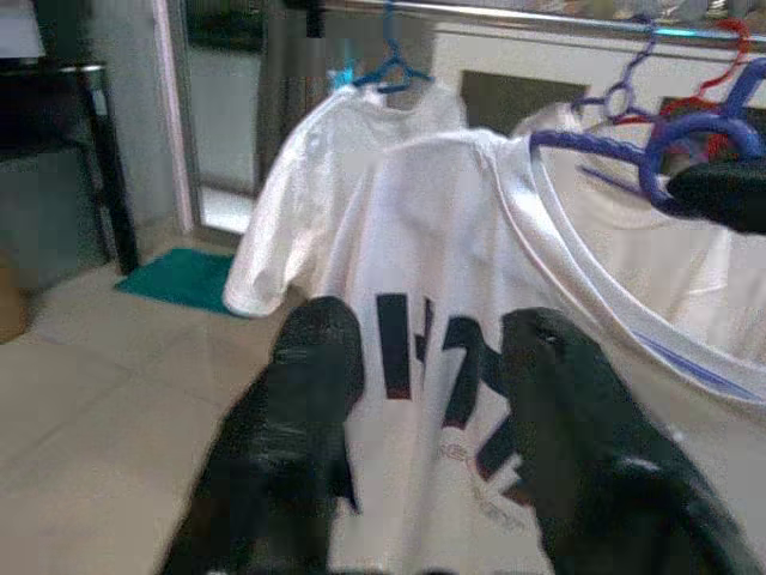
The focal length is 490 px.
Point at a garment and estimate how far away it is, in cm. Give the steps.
Position in the image: (320, 164)
Edges: (225, 301), (395, 109)
Size in the image = √((395 − 225)² + (301 − 109)²) = 256 px
Actual size ≈ 30.8 cm
Distance from the camera = focal length × actual size ÷ size in the image = 490 × 30.8 ÷ 256 = 59.0 cm
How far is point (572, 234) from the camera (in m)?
0.23
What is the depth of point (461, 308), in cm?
28.0
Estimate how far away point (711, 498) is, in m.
0.07
